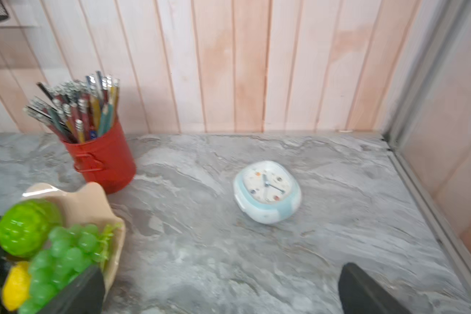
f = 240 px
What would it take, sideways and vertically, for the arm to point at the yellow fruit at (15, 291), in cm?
left 23.0 / down 18.3
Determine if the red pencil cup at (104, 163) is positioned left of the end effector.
yes
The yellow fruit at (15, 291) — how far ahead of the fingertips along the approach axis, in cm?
11.4
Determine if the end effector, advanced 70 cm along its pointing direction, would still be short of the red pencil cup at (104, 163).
no
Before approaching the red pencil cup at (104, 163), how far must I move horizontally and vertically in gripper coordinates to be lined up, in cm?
left 18.8 / down 13.0
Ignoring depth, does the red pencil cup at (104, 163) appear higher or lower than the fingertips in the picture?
higher
